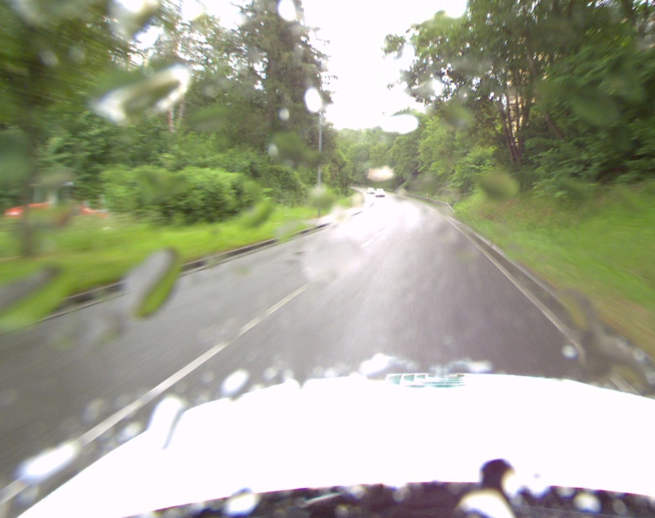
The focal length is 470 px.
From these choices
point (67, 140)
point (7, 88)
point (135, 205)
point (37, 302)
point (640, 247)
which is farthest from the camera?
point (67, 140)

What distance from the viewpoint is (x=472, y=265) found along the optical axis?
9738 mm

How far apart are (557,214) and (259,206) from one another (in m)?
19.7

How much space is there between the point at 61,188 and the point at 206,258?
17638 mm

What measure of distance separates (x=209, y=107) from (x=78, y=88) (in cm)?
4524

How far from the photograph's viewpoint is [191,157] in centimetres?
3579

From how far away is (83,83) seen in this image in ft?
37.1

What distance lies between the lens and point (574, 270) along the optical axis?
24.5ft

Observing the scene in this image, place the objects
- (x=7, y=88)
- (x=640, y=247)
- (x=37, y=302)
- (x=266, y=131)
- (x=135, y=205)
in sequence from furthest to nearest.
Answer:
1. (x=266, y=131)
2. (x=135, y=205)
3. (x=7, y=88)
4. (x=640, y=247)
5. (x=37, y=302)

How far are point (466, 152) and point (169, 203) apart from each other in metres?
33.9

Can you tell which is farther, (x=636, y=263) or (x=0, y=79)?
(x=0, y=79)

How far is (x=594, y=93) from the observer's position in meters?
13.0

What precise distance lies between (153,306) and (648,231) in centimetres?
1019

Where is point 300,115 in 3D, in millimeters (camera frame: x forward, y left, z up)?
(43068, 2207, 12922)

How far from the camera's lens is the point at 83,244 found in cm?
1287

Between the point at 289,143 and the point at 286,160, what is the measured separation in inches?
68.0

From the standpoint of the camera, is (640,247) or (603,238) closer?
(640,247)

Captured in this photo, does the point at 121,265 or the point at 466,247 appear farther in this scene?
the point at 466,247

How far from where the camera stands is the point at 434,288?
24.9 feet

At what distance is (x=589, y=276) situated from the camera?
6.82 meters

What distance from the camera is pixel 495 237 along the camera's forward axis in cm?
1396

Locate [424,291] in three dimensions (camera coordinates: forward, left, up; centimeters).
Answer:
(731, -154, -50)

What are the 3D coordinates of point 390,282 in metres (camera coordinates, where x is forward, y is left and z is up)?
(8.27, -1.14, -0.39)
